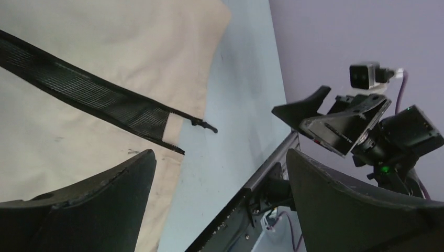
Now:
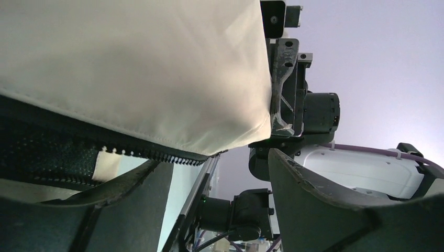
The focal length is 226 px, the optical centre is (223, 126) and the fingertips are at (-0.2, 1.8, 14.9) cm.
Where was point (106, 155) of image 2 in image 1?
[174, 122]
